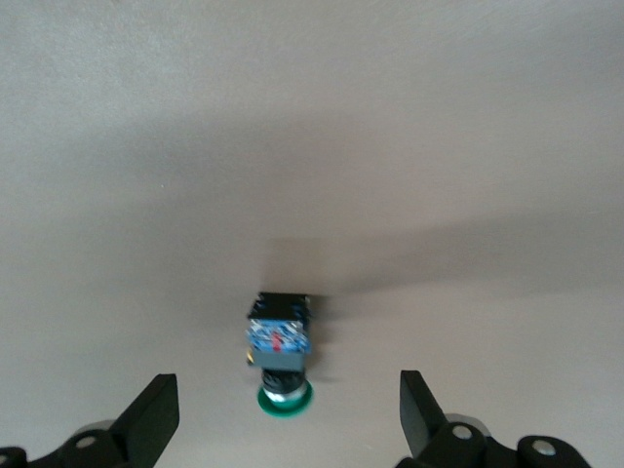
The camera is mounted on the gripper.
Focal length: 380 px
Question: Which of these is closer to the viewer: the point at (x=540, y=179) or the point at (x=24, y=437)?
Answer: the point at (x=540, y=179)

Question: From the point at (x=89, y=101), how far is the point at (x=1, y=243)?
Answer: 126 millimetres

Question: Let me know whether the point at (x=1, y=243) is farther from the camera than 100 millimetres. Write 1 for yes and 0 for no.
Answer: 1

Question: Say the depth of the point at (x=600, y=350).
Answer: 234 millimetres

